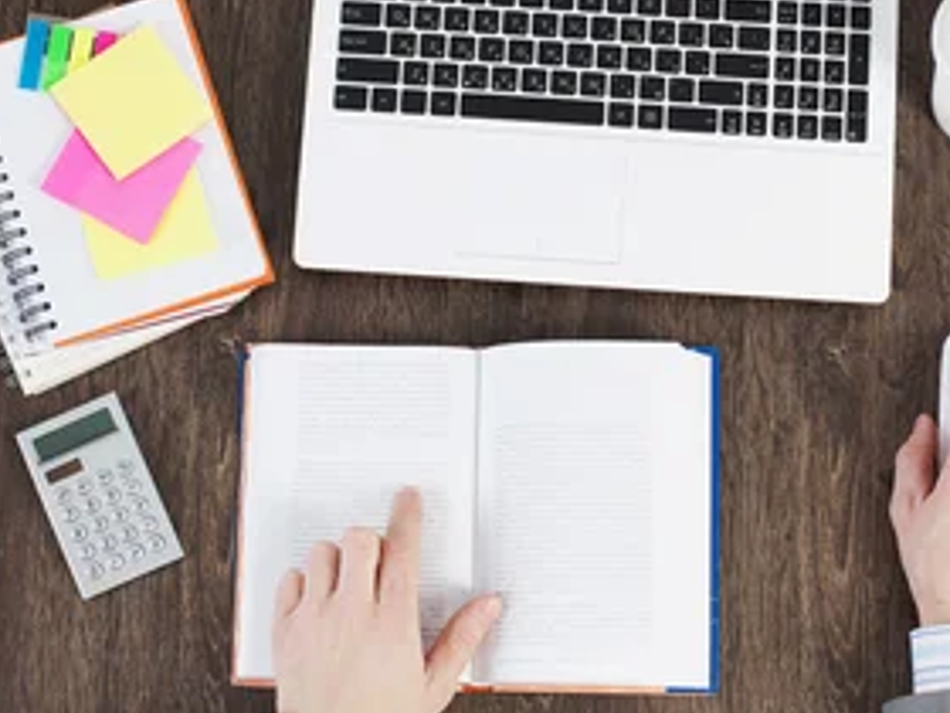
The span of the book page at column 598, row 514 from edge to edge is 0.14 metres.
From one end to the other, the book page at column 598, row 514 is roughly 0.21 metres.
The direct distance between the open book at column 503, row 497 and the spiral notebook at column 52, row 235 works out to 0.33 metres.
